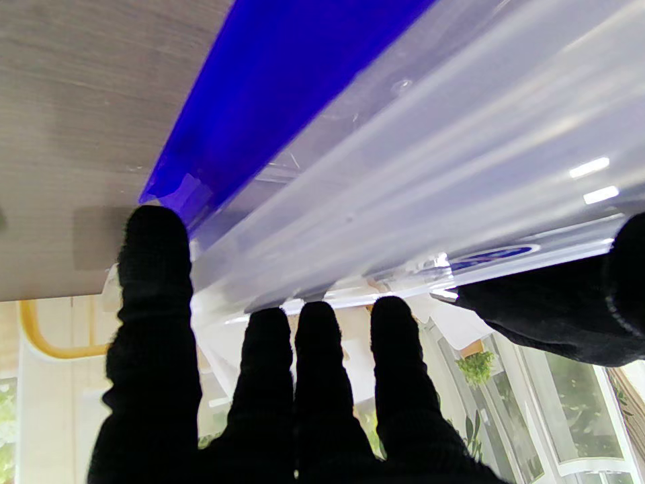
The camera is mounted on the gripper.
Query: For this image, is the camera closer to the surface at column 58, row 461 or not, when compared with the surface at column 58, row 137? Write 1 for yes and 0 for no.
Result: 0
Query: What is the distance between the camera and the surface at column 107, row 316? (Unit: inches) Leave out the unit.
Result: 17.0
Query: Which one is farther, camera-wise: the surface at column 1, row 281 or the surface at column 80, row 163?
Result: surface at column 1, row 281
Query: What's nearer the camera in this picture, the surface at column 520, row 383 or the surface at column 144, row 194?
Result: surface at column 144, row 194
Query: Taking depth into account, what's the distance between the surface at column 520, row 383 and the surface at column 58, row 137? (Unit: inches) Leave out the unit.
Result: 40.9
